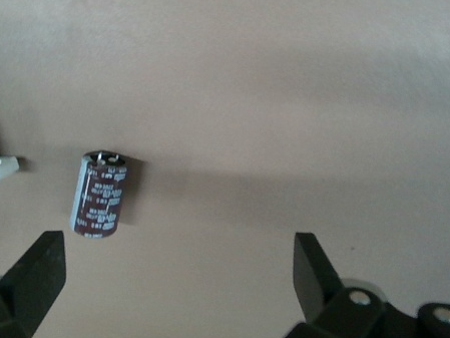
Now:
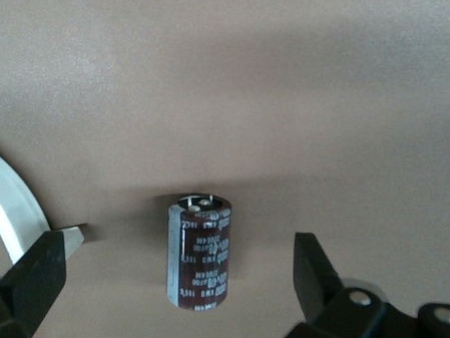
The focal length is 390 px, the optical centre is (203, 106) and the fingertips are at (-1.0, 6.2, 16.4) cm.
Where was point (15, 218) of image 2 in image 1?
out of view
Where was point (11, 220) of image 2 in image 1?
out of view
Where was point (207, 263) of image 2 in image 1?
[99, 203]
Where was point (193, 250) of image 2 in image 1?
[91, 191]
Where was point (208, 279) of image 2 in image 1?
[99, 215]
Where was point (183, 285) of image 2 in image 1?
[80, 216]
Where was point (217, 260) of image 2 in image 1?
[109, 203]
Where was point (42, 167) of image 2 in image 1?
out of view
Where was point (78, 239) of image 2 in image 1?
[14, 166]
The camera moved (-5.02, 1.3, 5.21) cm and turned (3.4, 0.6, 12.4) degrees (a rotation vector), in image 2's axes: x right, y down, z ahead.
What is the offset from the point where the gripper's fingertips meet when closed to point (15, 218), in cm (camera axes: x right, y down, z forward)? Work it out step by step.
In image 1: out of view, so can't triangulate
Estimated depth ≈ 18.3 cm
Right of the camera = (x - centre x) · depth / focal length = (15 - 203) · 18.3 / 390 = -8.8 cm
Down from the camera = (y - centre y) · depth / focal length = (218 - 106) · 18.3 / 390 = 5.3 cm
From the fingertips = (right, down, depth) - fingertips = (-8.8, 5.3, 18.3) - (-1.0, 6.2, 16.4) = (-7.8, -0.9, 1.9) cm
Would the fingertips close on that exact spot? no
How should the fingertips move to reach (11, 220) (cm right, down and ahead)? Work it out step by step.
In image 1: out of view, so can't triangulate
Estimated depth ≈ 18.0 cm
Right of the camera = (x - centre x) · depth / focal length = (11 - 203) · 18.0 / 390 = -8.9 cm
Down from the camera = (y - centre y) · depth / focal length = (220 - 106) · 18.0 / 390 = 5.3 cm
From the fingertips = (right, down, depth) - fingertips = (-8.9, 5.3, 18.0) - (-1.0, 6.2, 16.4) = (-7.9, -0.9, 1.6) cm
Would the fingertips close on that exact spot? no
